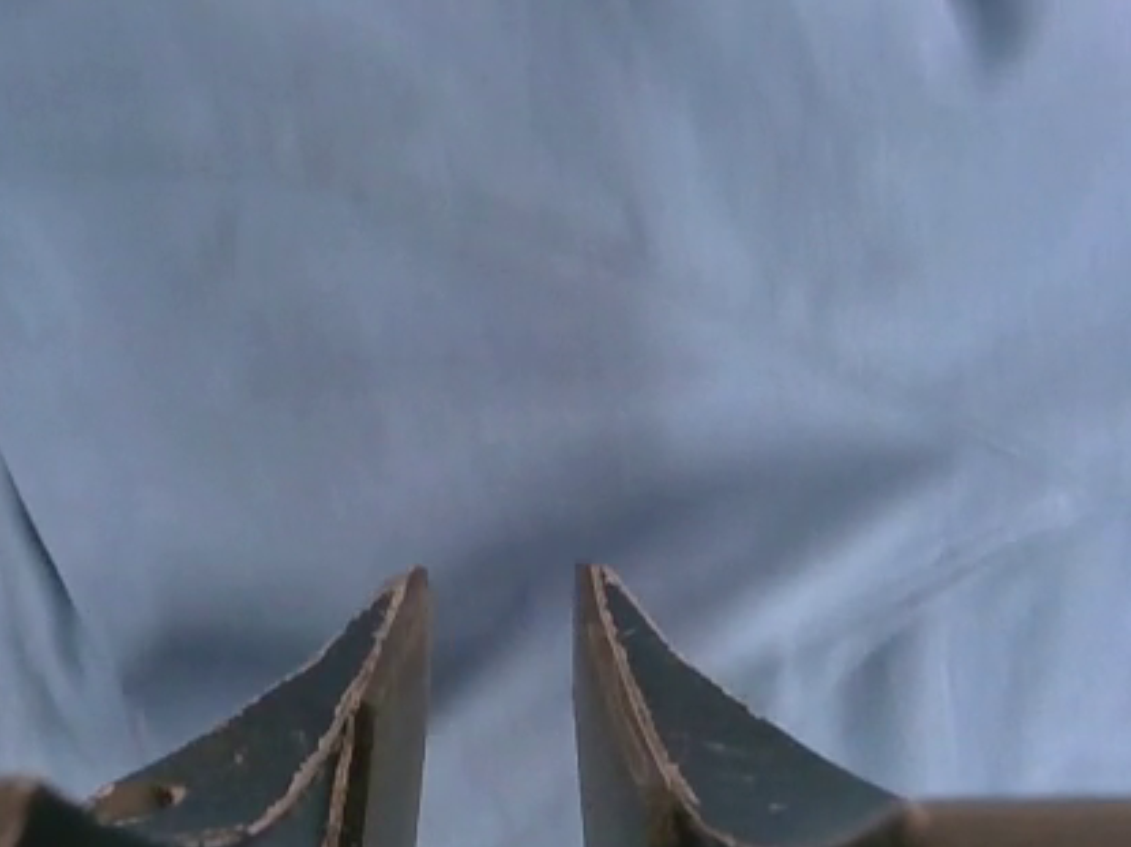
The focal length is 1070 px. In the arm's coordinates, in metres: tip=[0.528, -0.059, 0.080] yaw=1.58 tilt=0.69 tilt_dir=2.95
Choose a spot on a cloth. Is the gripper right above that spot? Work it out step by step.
Cloth: at (810, 216)
Spot straight below the gripper: (446, 489)
Error right in the image: about 0.073 m
Error up in the image: about 0.053 m
Image right, in the arm's axes = (cos(yaw), sin(yaw)) = (cos(1.58), sin(1.58)) = (-0.009, 1.000)
Image up, in the arm's axes = (-sin(yaw), cos(yaw)) = (-1.000, -0.009)
Move = error right * image right + error up * image up = 0.073 * (-0.009, 1.000) + 0.053 * (-1.000, -0.009) = (-0.054, 0.073) m
Target = tip + move = (0.528, -0.059) + (-0.054, 0.073) = (0.474, 0.014) m
Distance to move = sqrt((-0.054)^2 + 0.073^2) = 0.091 m
Lined up (within 0.02 m)? 0.091 >= 0.02, so no
